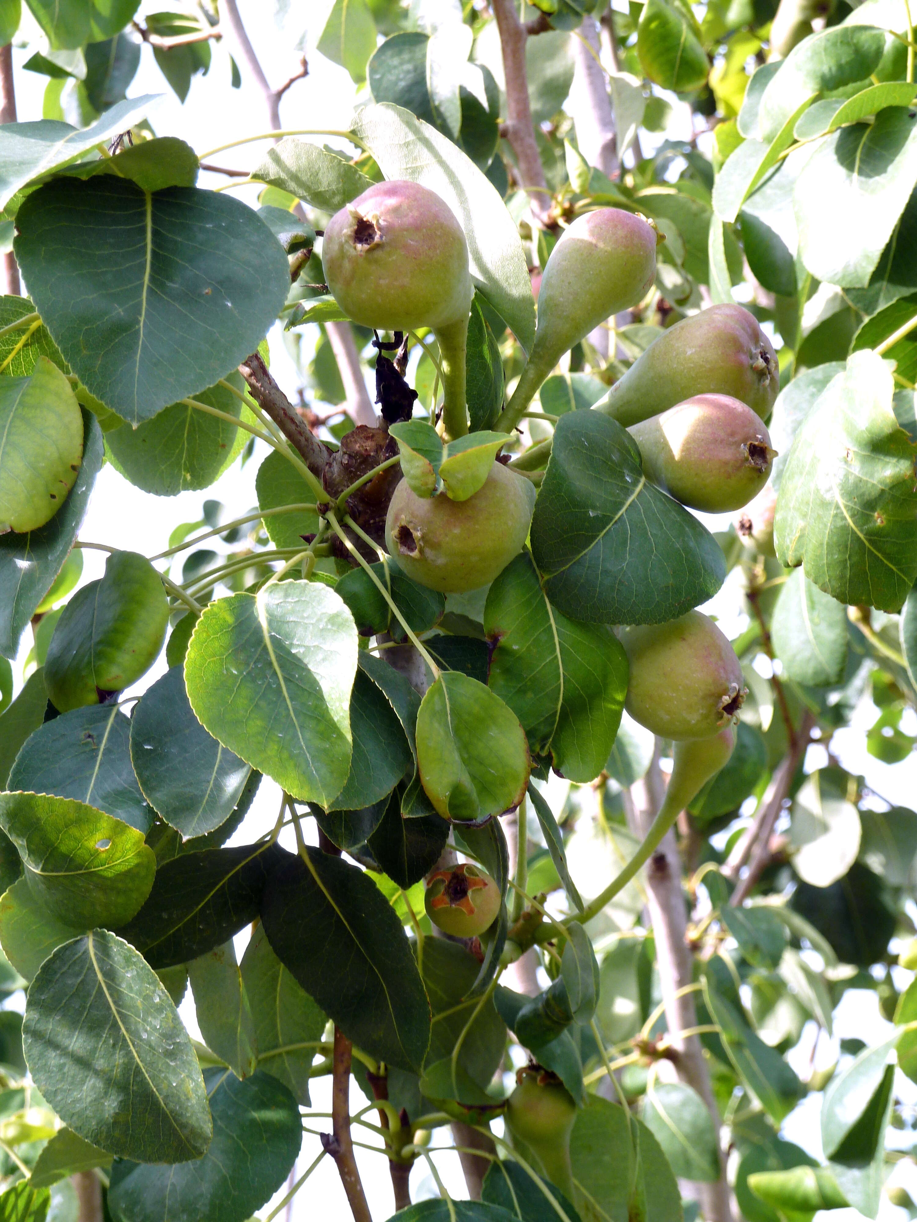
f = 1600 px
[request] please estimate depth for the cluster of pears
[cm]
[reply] 34.9 cm
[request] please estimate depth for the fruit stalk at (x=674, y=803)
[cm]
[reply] 38.2 cm
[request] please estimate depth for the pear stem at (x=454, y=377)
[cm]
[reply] 34.2 cm
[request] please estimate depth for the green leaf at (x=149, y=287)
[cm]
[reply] 31.7 cm
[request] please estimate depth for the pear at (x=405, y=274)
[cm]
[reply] 31.0 cm
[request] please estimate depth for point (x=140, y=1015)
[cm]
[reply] 30.3 cm
